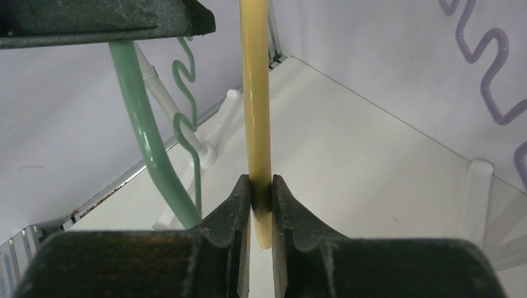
Query: Which direction, left or right, in the camera's frame, would you tell someone to slide the gripper so it sits level with the teal bar at (143, 130) side to side?
Result: left
Query: With the camera held level facing south, which way from centre lies the teal bar at (143, 130), east or west?
Result: east
